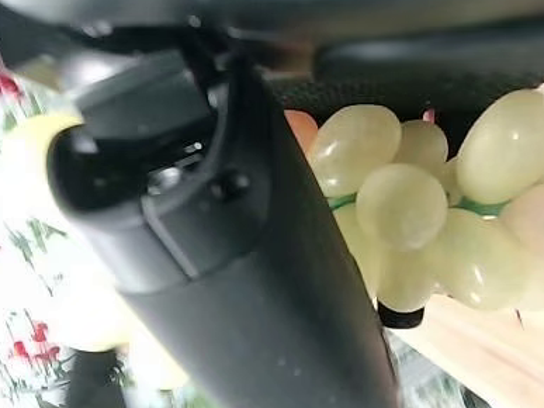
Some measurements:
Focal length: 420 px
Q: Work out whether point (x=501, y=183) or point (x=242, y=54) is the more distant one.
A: point (x=501, y=183)
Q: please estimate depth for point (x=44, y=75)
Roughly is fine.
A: 61 millimeters
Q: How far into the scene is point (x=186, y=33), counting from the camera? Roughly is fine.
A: 55 millimeters
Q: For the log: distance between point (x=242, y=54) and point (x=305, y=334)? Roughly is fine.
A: 43 millimeters
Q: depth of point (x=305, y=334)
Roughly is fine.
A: 69 millimeters
